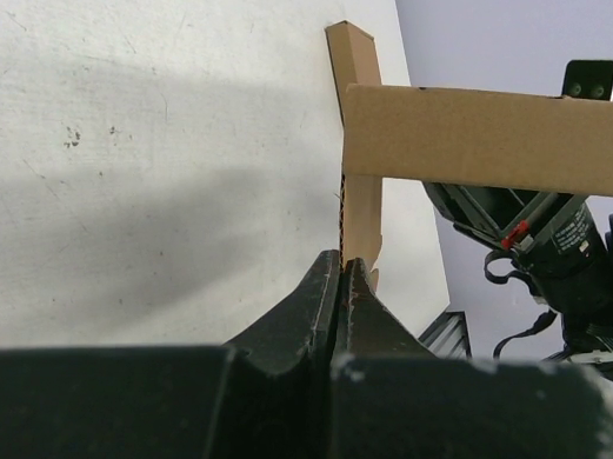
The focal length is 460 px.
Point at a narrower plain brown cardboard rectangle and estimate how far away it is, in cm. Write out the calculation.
Location: (468, 137)
Endpoints: (488, 185), (496, 92)
Span in the image = sqrt((496 - 488)^2 + (185 - 92)^2) = 93 px
Actual span: about 2.5 cm
Distance from the camera = focal length * actual span / span in the image = 460 * 2.5 / 93 = 12.4 cm
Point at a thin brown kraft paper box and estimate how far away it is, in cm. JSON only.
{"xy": [351, 45], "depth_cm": 53.3}
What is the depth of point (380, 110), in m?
0.130
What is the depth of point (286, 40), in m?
0.460
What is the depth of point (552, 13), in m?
0.756
